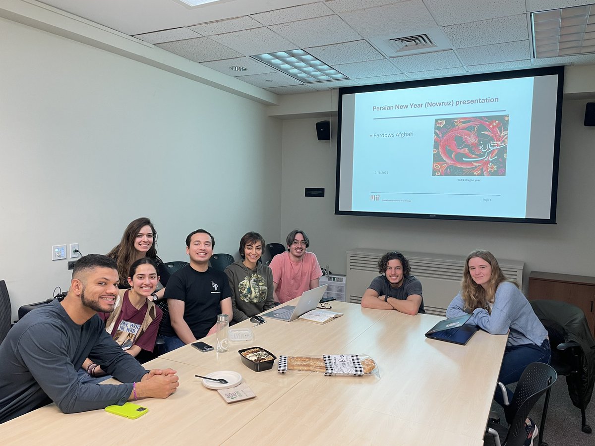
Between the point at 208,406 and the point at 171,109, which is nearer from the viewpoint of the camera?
the point at 208,406

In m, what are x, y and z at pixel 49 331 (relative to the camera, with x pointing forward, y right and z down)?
(1.62, -0.94, 0.41)

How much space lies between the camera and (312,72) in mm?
4805

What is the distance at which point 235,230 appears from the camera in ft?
18.1

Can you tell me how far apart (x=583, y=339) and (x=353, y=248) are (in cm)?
334

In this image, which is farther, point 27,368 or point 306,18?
point 306,18

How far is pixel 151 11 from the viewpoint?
320cm

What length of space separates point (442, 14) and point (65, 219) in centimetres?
333

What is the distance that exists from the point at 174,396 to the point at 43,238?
220 cm

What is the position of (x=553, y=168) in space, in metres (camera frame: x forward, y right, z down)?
(4.50, 2.69, -0.57)

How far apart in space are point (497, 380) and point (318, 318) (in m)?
1.22

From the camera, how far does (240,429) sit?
155 cm

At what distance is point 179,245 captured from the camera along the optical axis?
15.1 ft

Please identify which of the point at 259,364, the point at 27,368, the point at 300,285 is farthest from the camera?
the point at 300,285

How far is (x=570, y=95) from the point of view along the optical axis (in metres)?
4.52

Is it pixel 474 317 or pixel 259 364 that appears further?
pixel 474 317

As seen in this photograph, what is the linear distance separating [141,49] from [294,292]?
262cm

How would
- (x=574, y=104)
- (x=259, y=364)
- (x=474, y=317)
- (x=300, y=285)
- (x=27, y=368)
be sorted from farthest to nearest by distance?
(x=574, y=104) → (x=300, y=285) → (x=474, y=317) → (x=259, y=364) → (x=27, y=368)

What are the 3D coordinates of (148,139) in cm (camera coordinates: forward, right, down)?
(418, -145, -82)

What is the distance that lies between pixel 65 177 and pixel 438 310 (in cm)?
426

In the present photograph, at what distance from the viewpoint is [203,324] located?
2.99 meters

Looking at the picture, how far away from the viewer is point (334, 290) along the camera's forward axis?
5754 mm

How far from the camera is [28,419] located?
1.56 m
